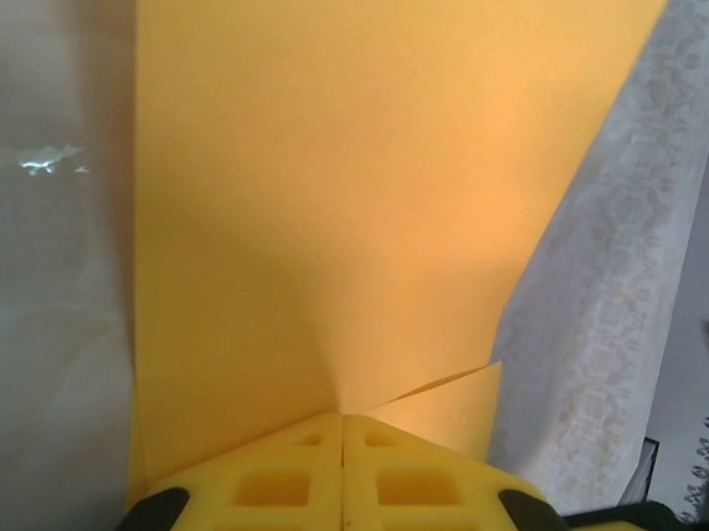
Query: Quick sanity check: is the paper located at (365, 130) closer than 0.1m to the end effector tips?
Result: yep
